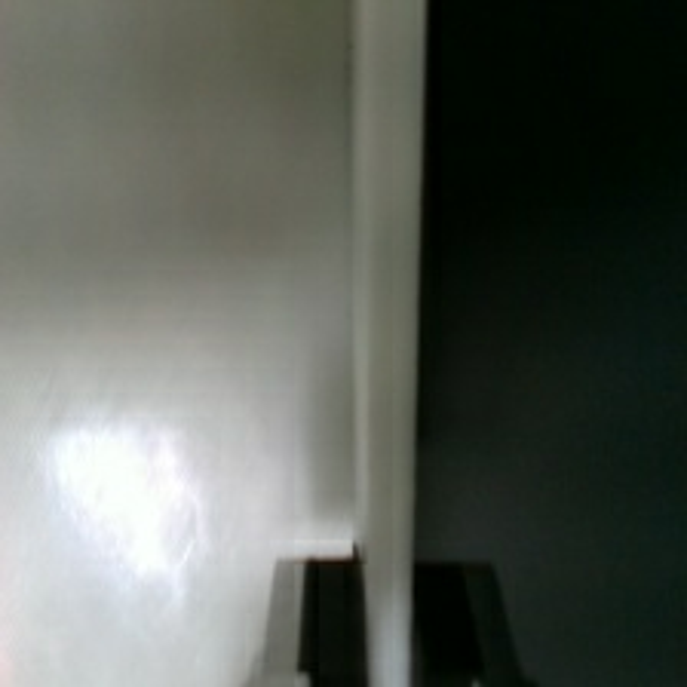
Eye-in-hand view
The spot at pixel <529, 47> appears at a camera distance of 10.7cm.
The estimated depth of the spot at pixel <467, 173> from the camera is 11.1cm.
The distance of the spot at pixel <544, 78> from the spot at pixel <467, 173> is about 2.0cm.
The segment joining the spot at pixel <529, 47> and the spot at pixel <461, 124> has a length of 1.7cm.
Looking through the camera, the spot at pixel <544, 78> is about 10.8cm away.
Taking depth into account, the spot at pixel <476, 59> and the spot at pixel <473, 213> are 1.9cm apart.
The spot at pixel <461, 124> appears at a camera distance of 10.9cm.
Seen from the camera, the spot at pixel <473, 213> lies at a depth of 11.3cm.
